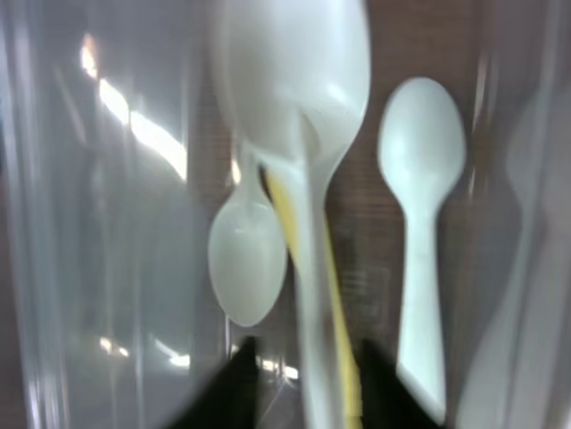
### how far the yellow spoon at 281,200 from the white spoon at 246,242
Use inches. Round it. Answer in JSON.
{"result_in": 1}

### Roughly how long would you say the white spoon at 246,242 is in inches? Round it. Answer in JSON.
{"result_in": 3}

